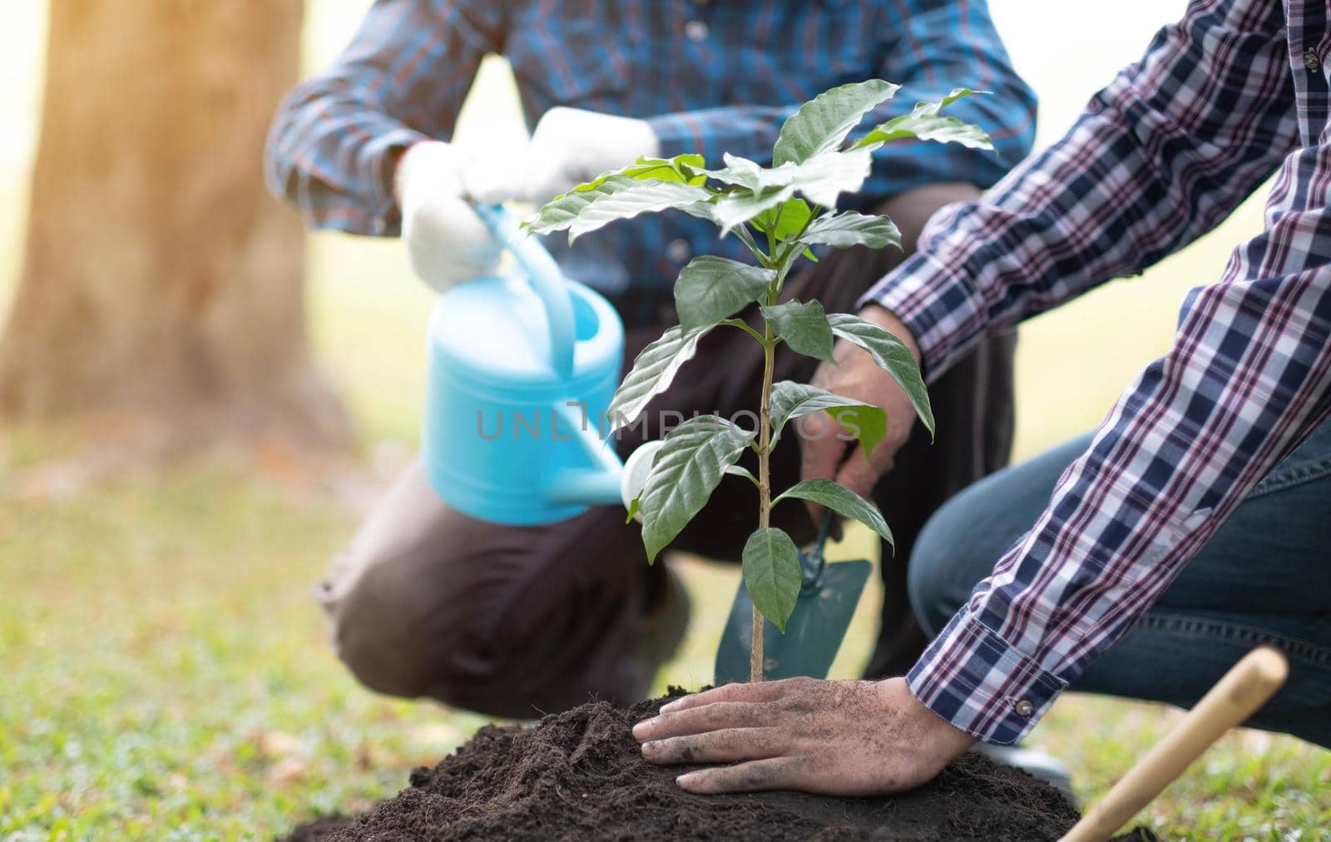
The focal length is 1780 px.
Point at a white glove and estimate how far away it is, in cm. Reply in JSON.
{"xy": [566, 155], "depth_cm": 157.4}
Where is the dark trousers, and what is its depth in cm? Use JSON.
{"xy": [594, 558], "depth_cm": 182.2}
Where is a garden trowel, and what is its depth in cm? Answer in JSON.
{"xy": [803, 622], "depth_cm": 141.3}
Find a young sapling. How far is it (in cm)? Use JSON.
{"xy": [729, 287], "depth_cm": 116.6}
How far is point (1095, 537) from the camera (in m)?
1.18
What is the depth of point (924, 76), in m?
1.72
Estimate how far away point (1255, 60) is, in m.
1.44
